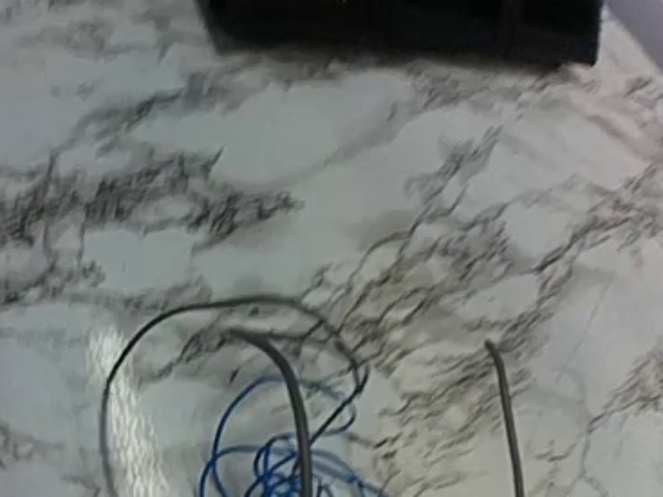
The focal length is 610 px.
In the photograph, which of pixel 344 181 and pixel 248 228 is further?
pixel 344 181

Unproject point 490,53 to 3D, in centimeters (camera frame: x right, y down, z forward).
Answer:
(13.7, -16.6, 49.2)

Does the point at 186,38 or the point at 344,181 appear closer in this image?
the point at 344,181

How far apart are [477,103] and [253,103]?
189mm

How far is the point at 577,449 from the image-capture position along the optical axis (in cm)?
32.3

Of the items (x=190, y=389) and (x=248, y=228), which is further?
(x=248, y=228)

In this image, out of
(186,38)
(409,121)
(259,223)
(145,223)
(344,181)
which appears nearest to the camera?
(145,223)

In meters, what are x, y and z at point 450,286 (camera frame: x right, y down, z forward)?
(0.070, 0.022, 0.356)

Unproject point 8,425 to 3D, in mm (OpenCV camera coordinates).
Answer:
(-138, 77, 230)

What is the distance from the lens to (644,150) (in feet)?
1.75

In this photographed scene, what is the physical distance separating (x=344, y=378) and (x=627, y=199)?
1.045 feet

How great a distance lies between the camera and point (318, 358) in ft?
0.99

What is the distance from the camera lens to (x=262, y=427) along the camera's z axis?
272mm

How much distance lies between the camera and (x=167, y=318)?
285mm

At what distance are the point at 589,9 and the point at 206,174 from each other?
0.41m

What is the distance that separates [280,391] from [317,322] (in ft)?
0.14

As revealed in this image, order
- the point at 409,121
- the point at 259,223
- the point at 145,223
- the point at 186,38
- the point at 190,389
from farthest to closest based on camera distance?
the point at 409,121
the point at 186,38
the point at 259,223
the point at 145,223
the point at 190,389

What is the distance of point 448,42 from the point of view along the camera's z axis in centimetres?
46.2

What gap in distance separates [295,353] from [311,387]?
0.02 m

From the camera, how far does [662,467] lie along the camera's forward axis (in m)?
0.34

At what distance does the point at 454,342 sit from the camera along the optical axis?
1.098ft

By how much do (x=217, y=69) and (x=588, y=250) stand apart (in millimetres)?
291

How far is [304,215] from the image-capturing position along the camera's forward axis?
0.35 metres
